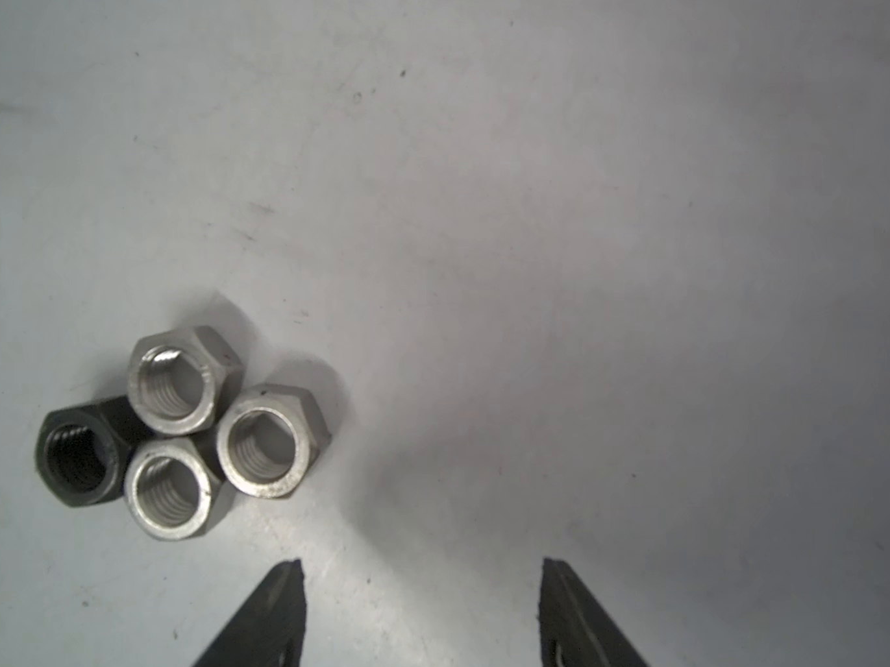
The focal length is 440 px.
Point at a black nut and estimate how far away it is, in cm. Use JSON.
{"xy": [89, 440], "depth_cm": 11.0}
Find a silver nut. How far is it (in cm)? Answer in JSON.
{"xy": [184, 375], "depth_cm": 11.2}
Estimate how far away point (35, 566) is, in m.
0.12
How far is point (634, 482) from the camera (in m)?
0.11
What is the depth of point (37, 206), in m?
0.12
